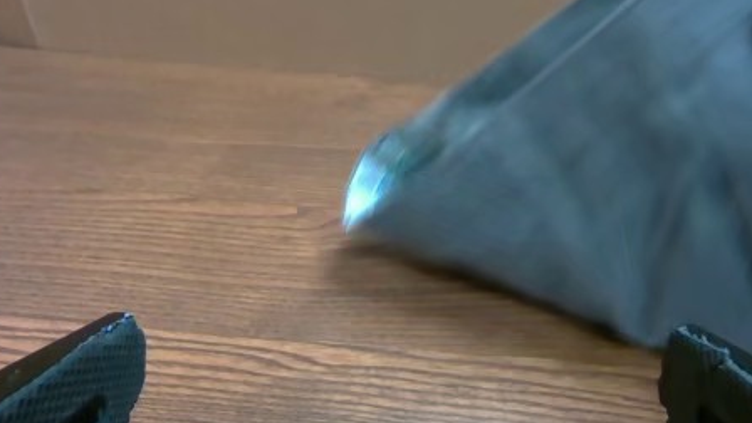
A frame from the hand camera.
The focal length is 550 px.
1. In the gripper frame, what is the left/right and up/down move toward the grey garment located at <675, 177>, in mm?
125 millimeters to the right and 48 millimeters down
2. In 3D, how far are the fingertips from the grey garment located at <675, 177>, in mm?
201 millimeters
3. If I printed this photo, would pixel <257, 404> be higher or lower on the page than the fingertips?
lower
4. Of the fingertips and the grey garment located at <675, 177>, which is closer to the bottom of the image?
the fingertips
